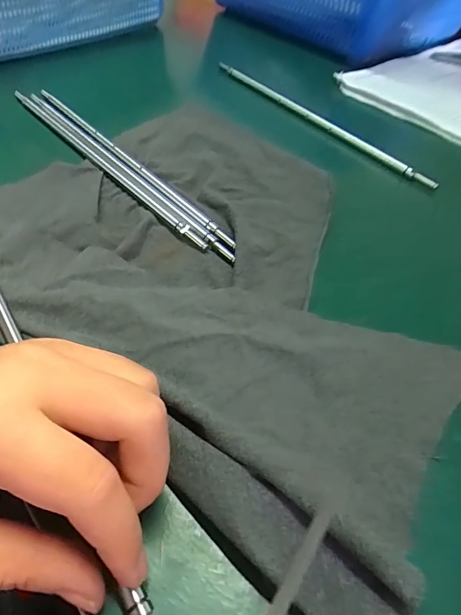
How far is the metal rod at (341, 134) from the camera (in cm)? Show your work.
Edges: (218, 64), (436, 189)
Actual size ≈ 23.6 cm
Size in pixels = sqrt((436 - 218)^2 + (189 - 64)^2) = 251 px
Focal length ≈ 410 px
Distance from the camera = focal length * actual size / size in pixels = 410 * 23.6 / 251 = 38.5 cm
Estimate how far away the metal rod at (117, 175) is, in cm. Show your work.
Edges: (16, 91), (208, 247)
Actual size ≈ 19.3 cm
Size in pixels = sqrt((208 - 16)^2 + (247 - 91)^2) = 247 px
Distance from the camera = focal length * actual size / size in pixels = 410 * 19.3 / 247 = 32.0 cm
